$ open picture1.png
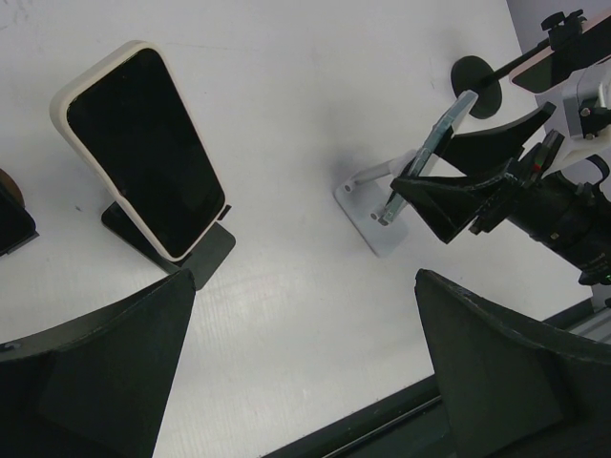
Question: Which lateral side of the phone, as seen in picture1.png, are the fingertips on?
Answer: right

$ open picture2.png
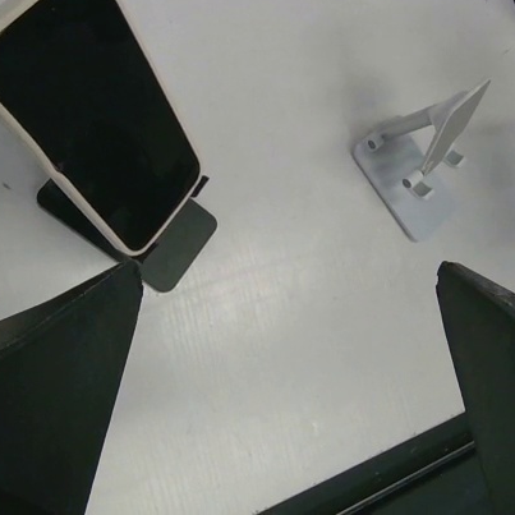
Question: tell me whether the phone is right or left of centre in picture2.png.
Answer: left

